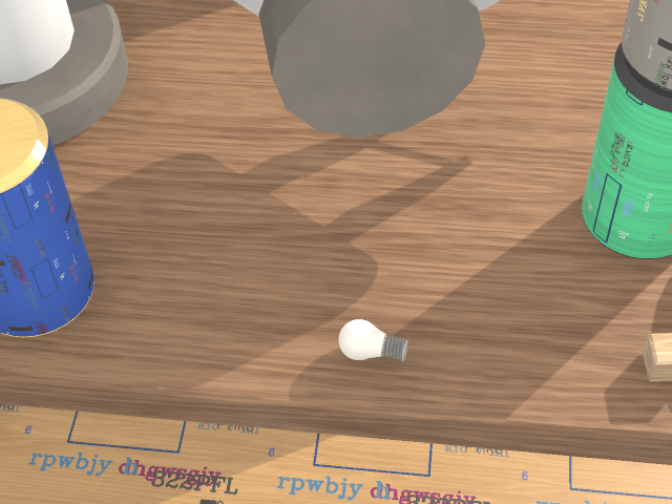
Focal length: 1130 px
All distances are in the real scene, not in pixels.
distance the spot at column 37, row 196 to the spot at column 131, row 159 = 6 inches.
the spot at column 89, row 83/the bulb at pixel column 370, row 342 farther from lens = The spot at column 89, row 83.
the spot at column 131, row 159 or the spot at column 668, row 363 farther away = The spot at column 131, row 159.
3D dist the spot at column 22, row 201 to the bulb at pixel column 370, row 342 = 7 inches.
viewer distance to the spot at column 37, row 196 = 21 inches.
the spot at column 668, row 363 to the spot at column 65, row 206 straight line = 12 inches.
